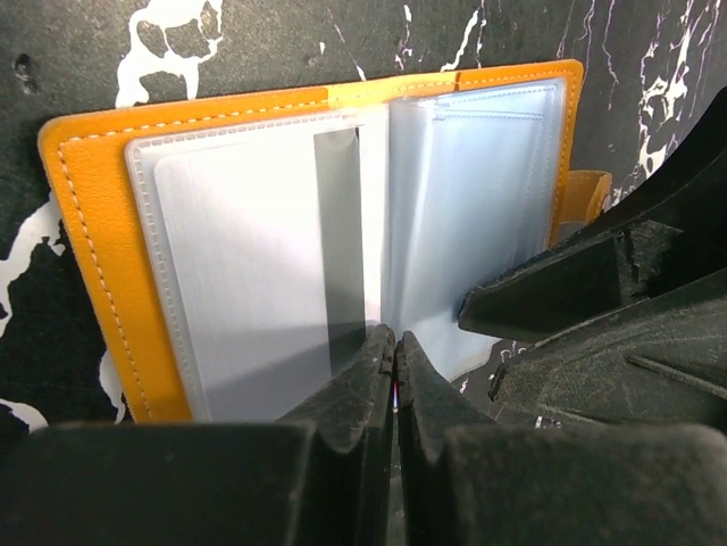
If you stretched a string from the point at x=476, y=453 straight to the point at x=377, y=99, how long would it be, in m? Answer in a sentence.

In the real scene, the point at x=476, y=453 and the point at x=377, y=99 are separated by 0.108 m, point to point.

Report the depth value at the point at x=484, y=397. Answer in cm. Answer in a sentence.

From the lens, the point at x=484, y=397 is about 21.3 cm away.

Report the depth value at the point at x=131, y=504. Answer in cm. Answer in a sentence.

Seen from the camera, the point at x=131, y=504 lies at a depth of 3.1 cm.

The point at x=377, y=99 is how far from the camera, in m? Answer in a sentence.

In camera coordinates, the point at x=377, y=99 has a depth of 0.124 m.

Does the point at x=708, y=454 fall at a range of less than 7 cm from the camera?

yes

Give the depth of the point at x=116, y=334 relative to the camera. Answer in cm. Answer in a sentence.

In this image, the depth of the point at x=116, y=334 is roughly 10.7 cm.

